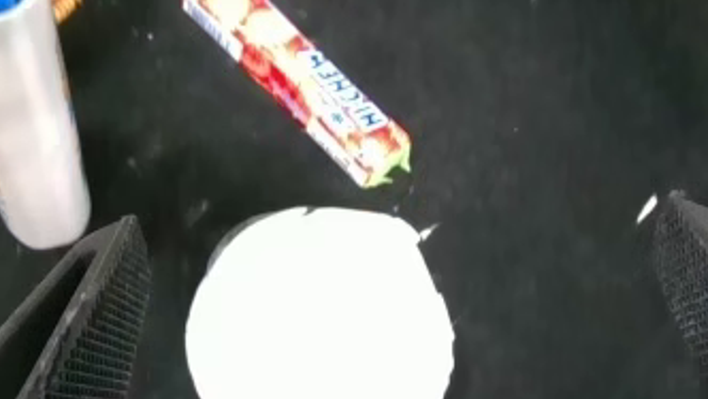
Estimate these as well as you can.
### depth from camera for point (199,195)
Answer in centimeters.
It's 30.4 cm away.

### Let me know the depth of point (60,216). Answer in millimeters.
258 mm, roughly.

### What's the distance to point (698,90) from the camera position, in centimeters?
41.4 cm or so.

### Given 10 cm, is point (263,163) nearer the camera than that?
nope

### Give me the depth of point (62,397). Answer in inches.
The camera is 3.4 in from point (62,397).

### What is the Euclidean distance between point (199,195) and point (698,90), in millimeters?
Estimated: 300 mm.

